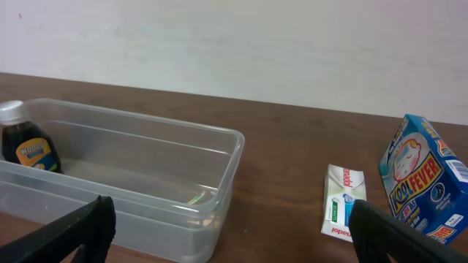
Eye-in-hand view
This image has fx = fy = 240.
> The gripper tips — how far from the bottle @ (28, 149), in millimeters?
approx. 327mm
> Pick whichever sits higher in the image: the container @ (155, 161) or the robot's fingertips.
the container @ (155, 161)
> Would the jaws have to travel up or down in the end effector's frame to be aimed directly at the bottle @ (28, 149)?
down
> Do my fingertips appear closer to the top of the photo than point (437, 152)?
no
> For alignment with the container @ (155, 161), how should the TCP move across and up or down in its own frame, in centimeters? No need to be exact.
left: 11cm / down: 12cm
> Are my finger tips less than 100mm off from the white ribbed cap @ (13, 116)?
no
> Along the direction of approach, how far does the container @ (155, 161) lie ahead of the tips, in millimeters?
approx. 227mm
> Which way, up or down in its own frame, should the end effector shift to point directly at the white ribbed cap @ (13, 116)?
down
